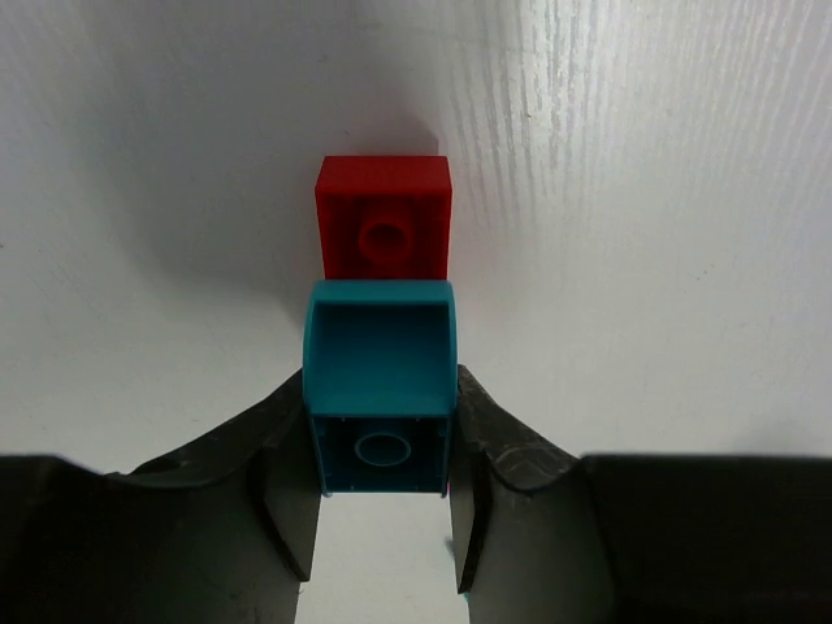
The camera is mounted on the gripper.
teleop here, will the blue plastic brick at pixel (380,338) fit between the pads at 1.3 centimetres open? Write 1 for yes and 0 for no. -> 0
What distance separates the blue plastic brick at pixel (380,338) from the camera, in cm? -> I'd say 12.0 centimetres.
